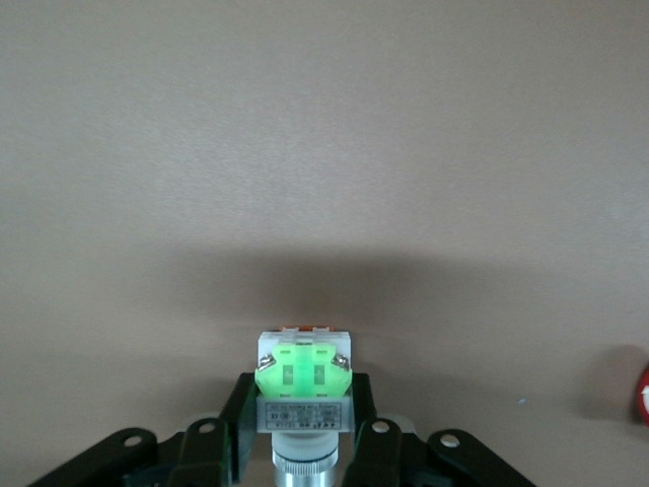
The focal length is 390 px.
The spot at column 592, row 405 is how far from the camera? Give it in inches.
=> 7.1 in
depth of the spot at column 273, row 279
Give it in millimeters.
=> 171 mm
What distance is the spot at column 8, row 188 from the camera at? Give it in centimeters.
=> 16.4 cm
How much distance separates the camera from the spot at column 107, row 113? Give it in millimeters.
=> 163 mm
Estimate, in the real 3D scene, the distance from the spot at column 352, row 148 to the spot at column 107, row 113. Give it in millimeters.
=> 104 mm
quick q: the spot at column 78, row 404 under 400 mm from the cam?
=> yes
